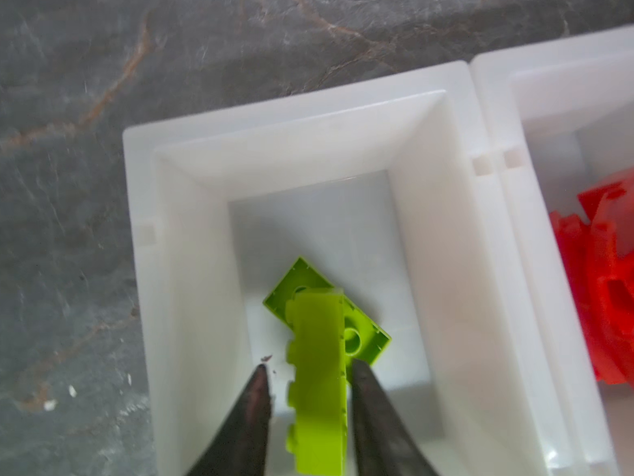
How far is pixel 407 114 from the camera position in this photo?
0.100m

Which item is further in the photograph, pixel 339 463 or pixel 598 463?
pixel 339 463

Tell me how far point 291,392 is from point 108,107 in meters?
0.196

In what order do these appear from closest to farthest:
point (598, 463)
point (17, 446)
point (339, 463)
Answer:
point (598, 463)
point (339, 463)
point (17, 446)

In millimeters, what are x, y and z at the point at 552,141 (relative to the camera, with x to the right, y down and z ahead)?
(144, -55, 167)

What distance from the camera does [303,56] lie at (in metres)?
0.174

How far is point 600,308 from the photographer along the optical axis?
0.309 feet

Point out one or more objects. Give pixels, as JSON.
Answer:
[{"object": "lime green brick", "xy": [319, 395]}]

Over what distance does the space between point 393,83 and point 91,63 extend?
20.4 centimetres

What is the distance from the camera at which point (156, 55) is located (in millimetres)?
174

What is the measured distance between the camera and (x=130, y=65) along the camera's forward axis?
174 mm

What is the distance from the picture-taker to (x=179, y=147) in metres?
0.090

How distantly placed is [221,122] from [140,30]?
154 millimetres

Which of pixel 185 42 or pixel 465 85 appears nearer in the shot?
pixel 465 85

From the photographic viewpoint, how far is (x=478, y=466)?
12.1 cm

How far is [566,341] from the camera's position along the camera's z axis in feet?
0.277

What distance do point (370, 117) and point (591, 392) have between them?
104mm

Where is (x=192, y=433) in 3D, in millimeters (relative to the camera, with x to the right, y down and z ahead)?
(-39, 56, 86)
